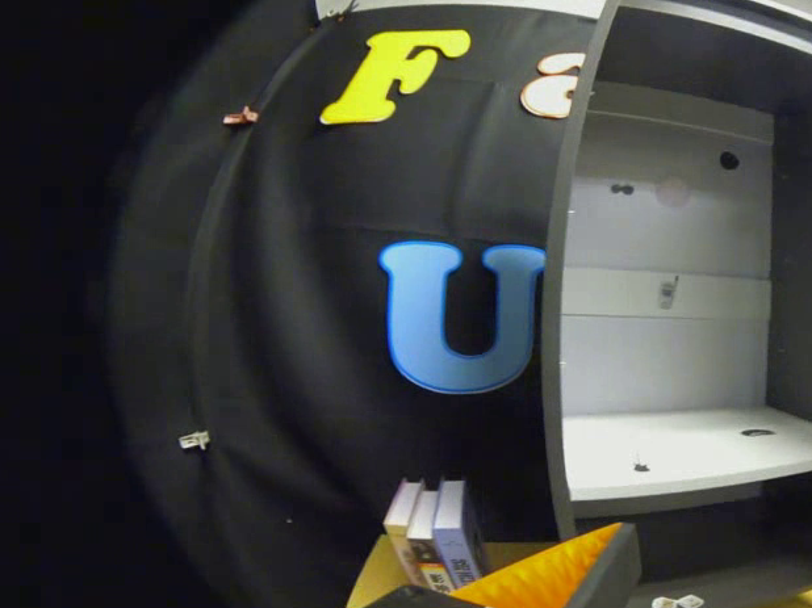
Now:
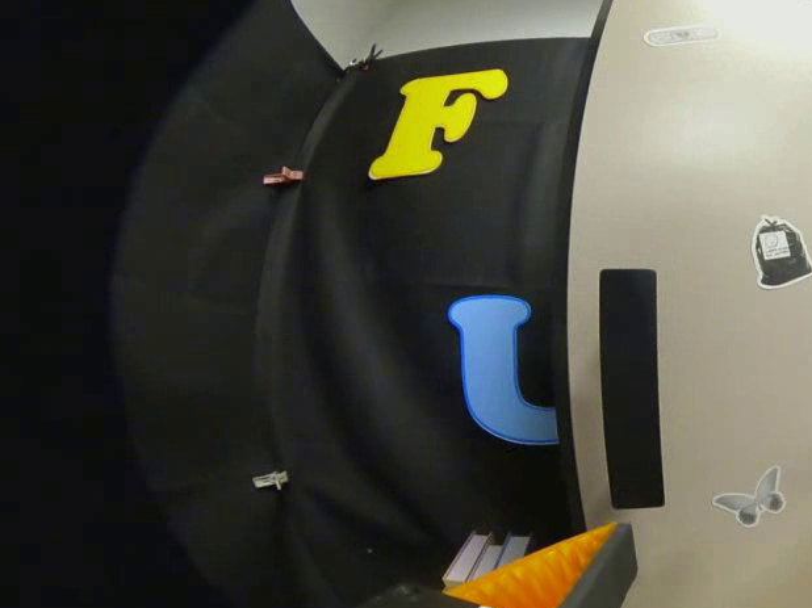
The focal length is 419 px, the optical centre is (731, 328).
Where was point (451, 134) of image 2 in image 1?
[407, 86]
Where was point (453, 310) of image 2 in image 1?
[385, 255]
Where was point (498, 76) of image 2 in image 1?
[461, 37]
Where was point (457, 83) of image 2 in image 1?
[422, 39]
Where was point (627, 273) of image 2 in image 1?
moved
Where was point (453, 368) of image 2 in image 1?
[380, 314]
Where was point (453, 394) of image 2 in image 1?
[378, 342]
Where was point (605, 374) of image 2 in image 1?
moved
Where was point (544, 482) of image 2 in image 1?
[465, 435]
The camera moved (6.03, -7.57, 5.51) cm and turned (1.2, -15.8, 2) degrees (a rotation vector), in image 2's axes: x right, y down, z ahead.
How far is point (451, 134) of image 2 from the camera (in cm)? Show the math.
In image 1: (407, 86)
Lens distortion: too large to triangulate
Depth: about 62.4 cm
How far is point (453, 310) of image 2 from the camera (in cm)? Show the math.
In image 1: (385, 255)
Lens distortion: too large to triangulate
Depth: about 63.2 cm
